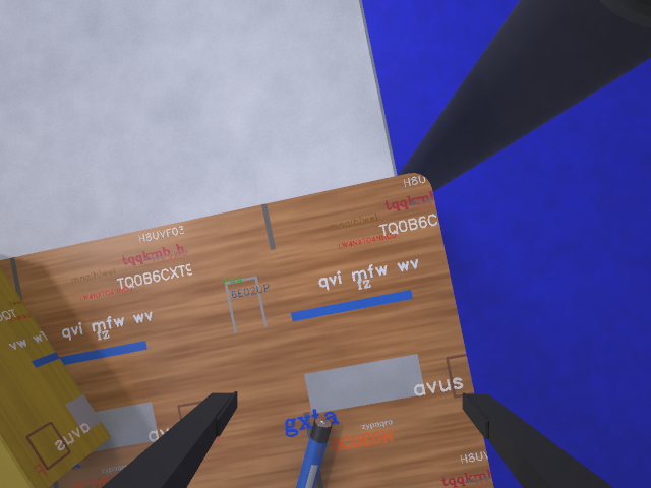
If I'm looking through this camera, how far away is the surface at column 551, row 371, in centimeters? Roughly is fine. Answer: 109 cm
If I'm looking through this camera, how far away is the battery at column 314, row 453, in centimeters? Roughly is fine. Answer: 20 cm
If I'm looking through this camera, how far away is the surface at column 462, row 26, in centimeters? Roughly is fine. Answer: 110 cm
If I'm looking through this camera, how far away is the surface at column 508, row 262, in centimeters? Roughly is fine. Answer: 109 cm
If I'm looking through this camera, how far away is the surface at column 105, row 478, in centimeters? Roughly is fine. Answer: 22 cm
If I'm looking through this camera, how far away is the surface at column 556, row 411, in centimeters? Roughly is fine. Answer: 108 cm
